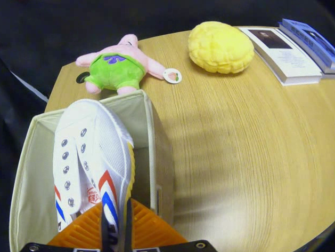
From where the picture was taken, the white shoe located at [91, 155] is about 0.128 metres away.
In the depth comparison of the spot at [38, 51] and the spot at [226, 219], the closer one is the spot at [226, 219].
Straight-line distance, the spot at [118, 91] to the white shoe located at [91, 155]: 0.274 metres.
